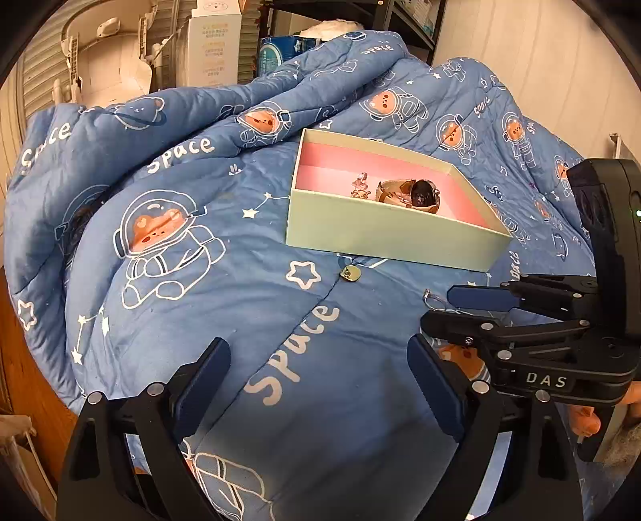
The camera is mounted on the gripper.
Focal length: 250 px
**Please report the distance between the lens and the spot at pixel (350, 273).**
17.3cm

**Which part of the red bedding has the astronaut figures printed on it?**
The bedding with the astronaut figures is blue, not red.

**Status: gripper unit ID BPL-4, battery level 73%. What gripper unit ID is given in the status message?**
The gripper unit ID is BPL-4.

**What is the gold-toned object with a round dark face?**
A wristwatch.

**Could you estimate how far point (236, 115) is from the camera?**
26.1cm

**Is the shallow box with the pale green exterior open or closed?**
The box is open, with its contents exposed.

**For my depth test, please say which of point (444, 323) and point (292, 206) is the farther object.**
Point (292, 206)

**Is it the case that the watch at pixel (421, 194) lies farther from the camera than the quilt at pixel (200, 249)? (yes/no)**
Yes

